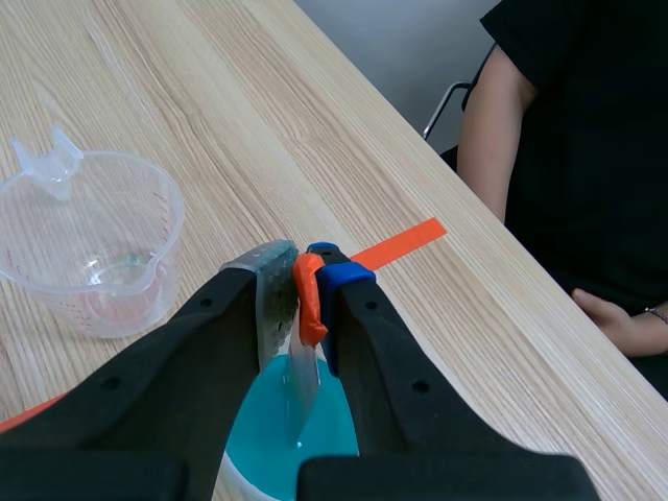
What's the as-the-crow-flies distance from pixel (143, 54) to pixel (390, 162), in cm? Don't use digits.
=> Twenty-eight centimetres.
What's the as-the-crow-flies distance from pixel (284, 303) to pixel (29, 339), in cm? Don't use digits.
=> Twenty-two centimetres.
What's the as-the-crow-flies distance from pixel (56, 394) to pixel (391, 247), in cm? Don't use digits.
=> Twenty-six centimetres.
Does pixel (391, 247) lie farther from the camera than pixel (284, 303)?
=> Yes.
